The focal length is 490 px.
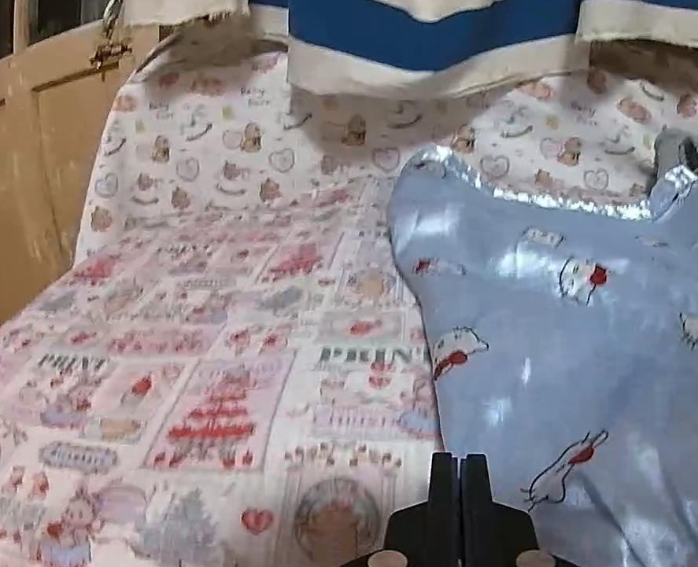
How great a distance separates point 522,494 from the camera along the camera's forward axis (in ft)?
0.429

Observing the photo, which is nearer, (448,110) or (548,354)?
(548,354)

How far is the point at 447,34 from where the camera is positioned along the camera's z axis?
1.409 ft

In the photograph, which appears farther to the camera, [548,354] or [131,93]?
[131,93]

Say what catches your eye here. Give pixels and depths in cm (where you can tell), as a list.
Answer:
- patterned bed sheet (153,384): 21.6 cm
- wooden door (20,77)

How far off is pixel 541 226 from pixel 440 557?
269mm

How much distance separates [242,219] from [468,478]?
0.384 metres

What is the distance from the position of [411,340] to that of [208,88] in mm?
477

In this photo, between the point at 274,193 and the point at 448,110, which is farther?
the point at 274,193

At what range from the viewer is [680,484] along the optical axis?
0.376 feet

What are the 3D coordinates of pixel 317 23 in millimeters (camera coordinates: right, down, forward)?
(-43, -260, 435)

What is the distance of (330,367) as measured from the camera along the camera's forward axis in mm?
208

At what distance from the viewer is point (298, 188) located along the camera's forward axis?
0.594 meters

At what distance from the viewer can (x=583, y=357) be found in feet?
0.581

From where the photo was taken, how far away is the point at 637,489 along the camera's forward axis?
0.119m

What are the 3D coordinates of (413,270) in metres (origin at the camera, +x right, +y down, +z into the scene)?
(0.036, -0.008, 0.271)

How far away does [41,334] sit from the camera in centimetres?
27.0
